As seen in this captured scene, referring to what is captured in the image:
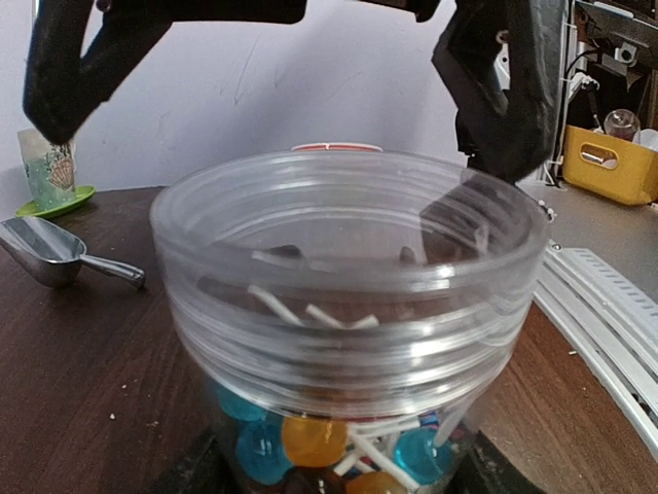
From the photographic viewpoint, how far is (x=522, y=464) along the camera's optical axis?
0.122 meters

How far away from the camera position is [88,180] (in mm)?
572

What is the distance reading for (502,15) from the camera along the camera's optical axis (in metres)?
0.080

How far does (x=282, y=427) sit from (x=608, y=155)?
28.33 inches

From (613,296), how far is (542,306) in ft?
0.279

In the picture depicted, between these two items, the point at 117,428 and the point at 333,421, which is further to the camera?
the point at 117,428

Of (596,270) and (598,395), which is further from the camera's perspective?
(596,270)

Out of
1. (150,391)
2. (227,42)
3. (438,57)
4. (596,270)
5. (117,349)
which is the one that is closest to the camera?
(438,57)

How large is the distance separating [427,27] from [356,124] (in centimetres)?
22.2

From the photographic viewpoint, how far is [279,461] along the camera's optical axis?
0.061m

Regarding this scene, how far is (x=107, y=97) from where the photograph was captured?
6.9cm

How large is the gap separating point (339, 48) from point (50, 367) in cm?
58.2

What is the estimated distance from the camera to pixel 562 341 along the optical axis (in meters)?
0.197

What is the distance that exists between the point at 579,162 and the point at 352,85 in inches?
18.80

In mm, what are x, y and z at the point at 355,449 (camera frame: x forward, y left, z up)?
(63, -4, -39)

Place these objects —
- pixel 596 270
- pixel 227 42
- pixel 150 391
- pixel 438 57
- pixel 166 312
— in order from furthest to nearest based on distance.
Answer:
pixel 227 42 > pixel 596 270 > pixel 166 312 > pixel 150 391 > pixel 438 57

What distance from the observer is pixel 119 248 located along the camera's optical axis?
0.312 m

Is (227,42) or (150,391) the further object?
(227,42)

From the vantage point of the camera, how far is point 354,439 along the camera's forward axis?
0.064 metres

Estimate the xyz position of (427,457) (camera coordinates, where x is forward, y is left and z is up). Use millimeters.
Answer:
(66, -20, -44)

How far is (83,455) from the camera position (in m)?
0.114

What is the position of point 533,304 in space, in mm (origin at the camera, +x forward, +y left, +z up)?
(238, -152, -36)

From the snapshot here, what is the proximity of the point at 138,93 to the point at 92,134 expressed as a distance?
5.25 inches
